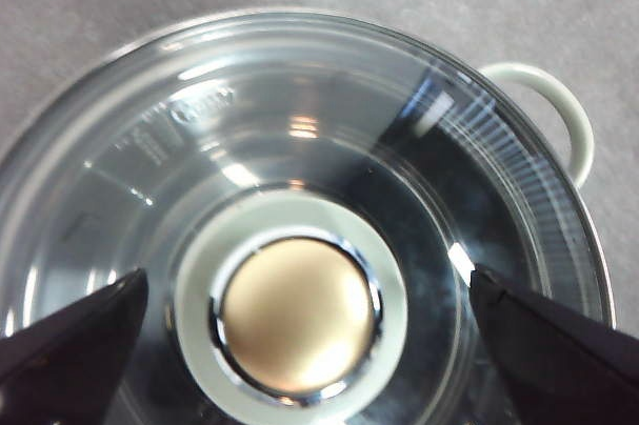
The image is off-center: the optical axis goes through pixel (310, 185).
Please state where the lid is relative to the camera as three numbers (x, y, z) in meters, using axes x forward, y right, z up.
0.223, -0.034, 0.022
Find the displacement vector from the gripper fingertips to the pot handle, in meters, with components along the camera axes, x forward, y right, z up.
0.099, 0.107, 0.079
